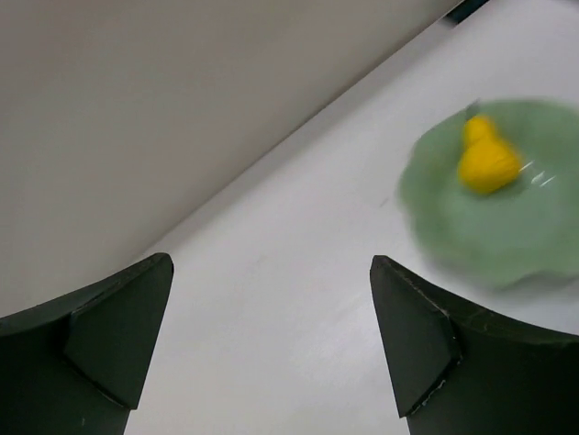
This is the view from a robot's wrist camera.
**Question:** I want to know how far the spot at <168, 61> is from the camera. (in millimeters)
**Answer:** Depth: 459 mm.

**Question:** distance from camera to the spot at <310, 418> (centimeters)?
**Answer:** About 44.4 cm from the camera.

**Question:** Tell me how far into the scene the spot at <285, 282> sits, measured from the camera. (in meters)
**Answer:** About 0.533 m.

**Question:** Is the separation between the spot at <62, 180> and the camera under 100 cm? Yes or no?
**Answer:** Yes

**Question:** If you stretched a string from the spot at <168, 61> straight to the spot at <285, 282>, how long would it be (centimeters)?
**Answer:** Best guess: 33.9 cm.

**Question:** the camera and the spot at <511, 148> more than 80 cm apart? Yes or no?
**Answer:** No

